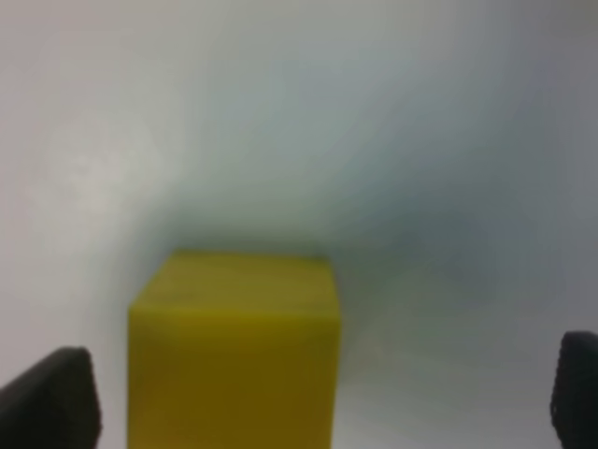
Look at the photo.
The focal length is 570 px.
Query: Quick one: depth of the spot at (89, 299)?
A: 0.238m B: 0.130m C: 0.434m D: 0.792m
Result: B
Query: what depth is the spot at (370, 45) at
A: 0.120m B: 0.031m C: 0.061m D: 0.236m
Result: A
Query: Please identify which of the spot at (151, 427) and the spot at (536, 202) is nearest the camera.
A: the spot at (536, 202) B: the spot at (151, 427)
Result: B
Query: Taking 0.21m as the threshold, is the spot at (72, 126) beyond it from the camera?
A: No B: Yes
Result: A
Query: Give me the range from the camera to the spot at (192, 14).
A: 0.200m B: 0.118m C: 0.070m
Result: B
Query: How much distance lies between the spot at (370, 45) and the spot at (536, 202), point to point?
A: 0.051m B: 0.073m
Result: A
Query: Say the depth of the spot at (21, 331).
A: 0.518m B: 0.260m C: 0.130m
Result: C
